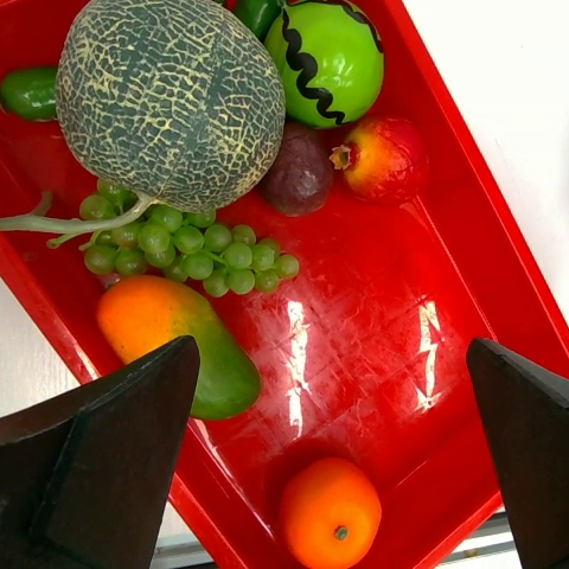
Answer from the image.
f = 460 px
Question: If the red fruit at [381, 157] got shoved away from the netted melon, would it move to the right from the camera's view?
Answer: yes

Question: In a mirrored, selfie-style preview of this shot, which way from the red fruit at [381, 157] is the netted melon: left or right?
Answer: right

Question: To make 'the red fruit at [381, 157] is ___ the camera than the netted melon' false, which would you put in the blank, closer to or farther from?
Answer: closer to

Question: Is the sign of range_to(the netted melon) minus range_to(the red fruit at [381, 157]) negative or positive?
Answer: negative

